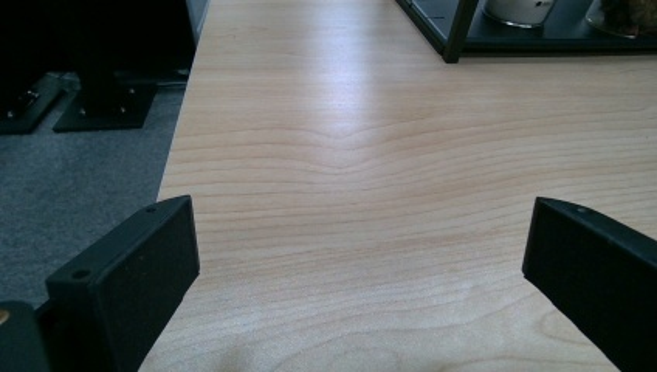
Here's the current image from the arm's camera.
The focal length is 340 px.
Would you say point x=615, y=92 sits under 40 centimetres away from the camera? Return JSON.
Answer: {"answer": true}
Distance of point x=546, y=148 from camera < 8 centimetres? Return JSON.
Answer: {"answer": false}
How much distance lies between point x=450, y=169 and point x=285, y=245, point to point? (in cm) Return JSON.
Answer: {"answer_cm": 9.7}
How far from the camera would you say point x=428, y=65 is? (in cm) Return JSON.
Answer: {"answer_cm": 26.0}
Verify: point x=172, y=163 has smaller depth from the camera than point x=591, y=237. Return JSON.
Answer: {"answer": false}
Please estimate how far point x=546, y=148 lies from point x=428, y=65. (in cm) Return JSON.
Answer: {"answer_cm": 10.8}
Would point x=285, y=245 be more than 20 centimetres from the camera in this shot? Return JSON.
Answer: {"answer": false}
